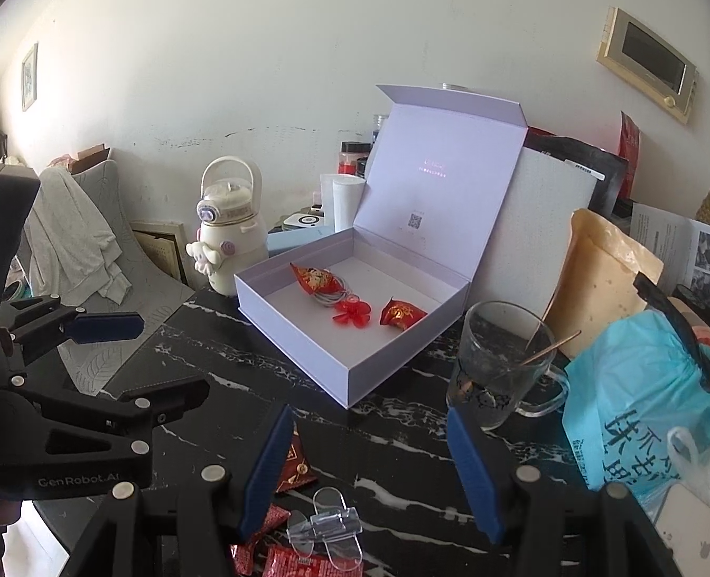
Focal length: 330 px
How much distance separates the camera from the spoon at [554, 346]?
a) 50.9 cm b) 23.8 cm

b

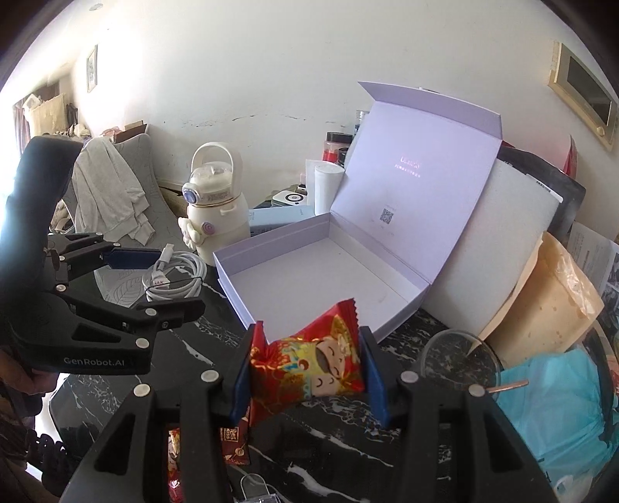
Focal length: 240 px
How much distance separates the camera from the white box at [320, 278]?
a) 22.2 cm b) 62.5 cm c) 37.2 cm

c

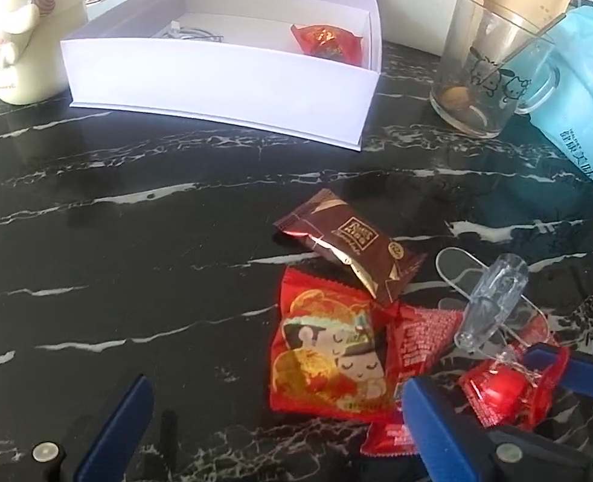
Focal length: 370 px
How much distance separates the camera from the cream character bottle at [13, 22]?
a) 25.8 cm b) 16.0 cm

b

